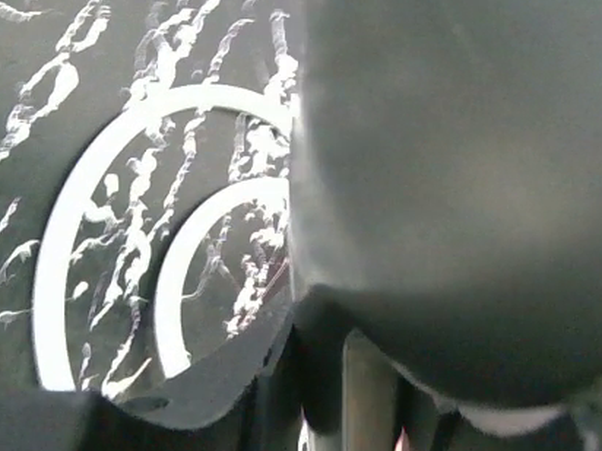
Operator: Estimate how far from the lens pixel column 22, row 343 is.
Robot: 322 mm.
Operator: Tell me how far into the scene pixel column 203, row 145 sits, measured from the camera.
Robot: 426 mm.
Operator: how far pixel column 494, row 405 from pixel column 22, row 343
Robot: 312 mm.
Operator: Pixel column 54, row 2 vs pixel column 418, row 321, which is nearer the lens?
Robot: Pixel column 418, row 321.
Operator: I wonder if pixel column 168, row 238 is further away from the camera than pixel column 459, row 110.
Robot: Yes.
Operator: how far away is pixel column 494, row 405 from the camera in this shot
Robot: 65 mm.
